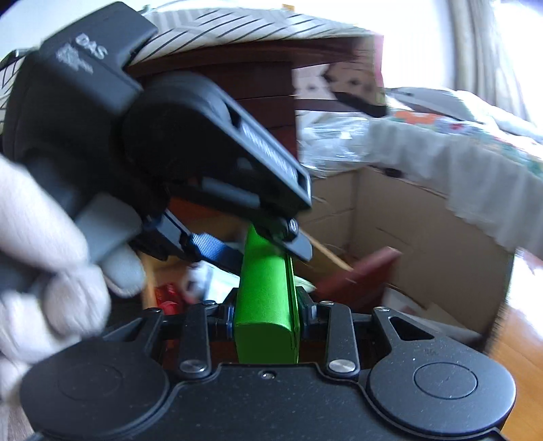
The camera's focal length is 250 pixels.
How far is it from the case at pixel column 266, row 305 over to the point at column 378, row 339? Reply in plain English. A string stretched from the case at pixel column 266, row 305 to the point at column 378, row 339 would measure 2.0 inches.
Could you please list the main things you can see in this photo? There is a black gripper, a bright green block-like object, a black base with round pads, an open cardboard box and some cloth or plastic coverings.
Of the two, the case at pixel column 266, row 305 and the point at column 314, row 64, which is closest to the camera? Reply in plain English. Measured from the camera, the closer of the case at pixel column 266, row 305 and the point at column 314, row 64 is the case at pixel column 266, row 305.
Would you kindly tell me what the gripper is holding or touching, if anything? The gripper's tip appears to be touching a bright green, block-like object.
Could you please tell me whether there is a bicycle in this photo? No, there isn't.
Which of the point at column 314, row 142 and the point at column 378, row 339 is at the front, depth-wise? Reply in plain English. Looking at the point at column 314, row 142 and the point at column 378, row 339, what sits nearer the lens is the point at column 378, row 339.
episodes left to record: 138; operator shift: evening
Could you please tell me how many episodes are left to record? 138 episodes
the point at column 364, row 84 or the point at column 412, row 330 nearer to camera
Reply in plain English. Measured from the camera, the closer of the point at column 364, row 84 and the point at column 412, row 330 is the point at column 412, row 330.
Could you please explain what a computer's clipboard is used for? It temporarily stores copied or cut content so that it can be pasted somewhere else.
